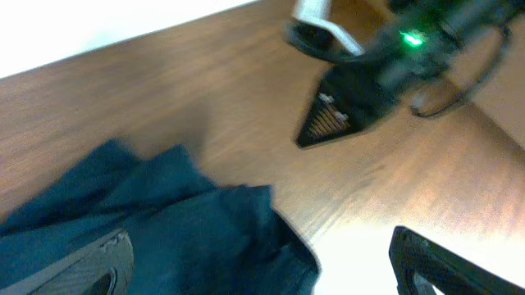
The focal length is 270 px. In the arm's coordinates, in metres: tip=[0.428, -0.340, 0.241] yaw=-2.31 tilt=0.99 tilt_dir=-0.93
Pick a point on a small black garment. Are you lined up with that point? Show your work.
Small black garment: at (217, 246)
Where the gripper would land if lowered vertically: (204, 276)
Offset right in the picture ~ 0.011 m
Offset up in the picture ~ 0.031 m
Picture right, in the arm's axes = (cos(yaw), sin(yaw)) = (cos(-2.31), sin(-2.31)) = (-0.674, -0.739)
Picture up, in the arm's axes = (-sin(yaw), cos(yaw)) = (0.739, -0.674)
Move = offset right * picture right + offset up * picture up = 0.011 * (-0.674, -0.739) + 0.031 * (0.739, -0.674) = (0.015, -0.029) m
Target = tip + move = (0.428, -0.340) + (0.015, -0.029) = (0.443, -0.369) m
Length of the move = sqrt(0.015**2 + (-0.029)**2) = 0.033 m
Lined up (within 0.02 m)? 0.033 >= 0.02, so no
